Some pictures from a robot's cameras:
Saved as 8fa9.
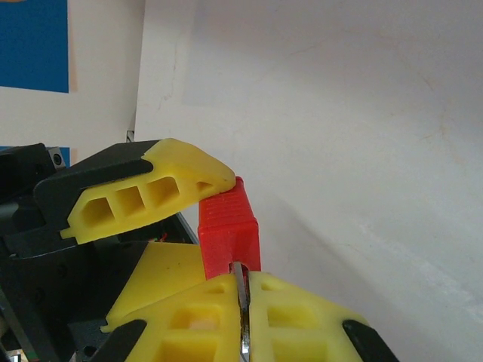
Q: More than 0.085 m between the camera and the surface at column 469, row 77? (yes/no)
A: Yes
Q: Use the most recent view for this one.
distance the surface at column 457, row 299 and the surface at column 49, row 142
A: 0.730 m
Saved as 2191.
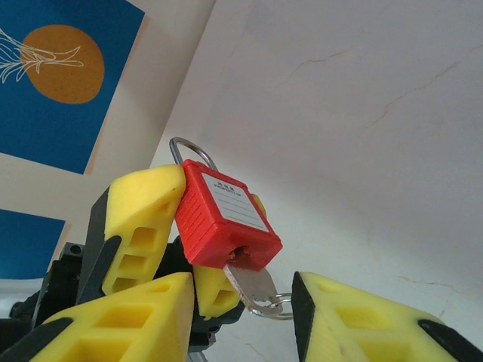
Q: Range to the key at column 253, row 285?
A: 0.113 m
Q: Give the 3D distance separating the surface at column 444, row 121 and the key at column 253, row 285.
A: 0.225 m
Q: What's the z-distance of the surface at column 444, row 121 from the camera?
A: 0.241 m
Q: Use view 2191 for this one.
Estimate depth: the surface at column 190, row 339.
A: 0.159 m
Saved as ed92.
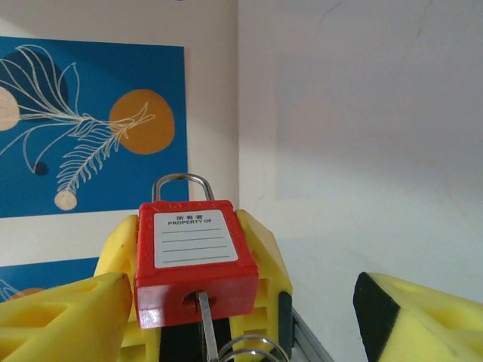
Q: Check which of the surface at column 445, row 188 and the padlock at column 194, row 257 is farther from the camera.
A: The surface at column 445, row 188
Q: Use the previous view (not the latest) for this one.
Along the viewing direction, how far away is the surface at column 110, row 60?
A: 0.672 m
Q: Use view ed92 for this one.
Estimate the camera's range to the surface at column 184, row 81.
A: 0.749 m
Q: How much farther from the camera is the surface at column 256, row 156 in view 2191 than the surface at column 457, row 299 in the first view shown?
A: 0.274 m
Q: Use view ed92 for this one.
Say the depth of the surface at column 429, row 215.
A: 0.218 m
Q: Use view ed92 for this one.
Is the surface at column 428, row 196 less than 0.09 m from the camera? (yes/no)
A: No
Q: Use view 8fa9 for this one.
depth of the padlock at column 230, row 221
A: 0.099 m
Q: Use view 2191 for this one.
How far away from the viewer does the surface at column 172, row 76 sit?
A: 0.749 m
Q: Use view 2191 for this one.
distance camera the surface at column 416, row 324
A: 0.062 m
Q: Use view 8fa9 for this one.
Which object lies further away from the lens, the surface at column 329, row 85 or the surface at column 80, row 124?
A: The surface at column 80, row 124
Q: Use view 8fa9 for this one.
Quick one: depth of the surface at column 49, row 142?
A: 0.637 m
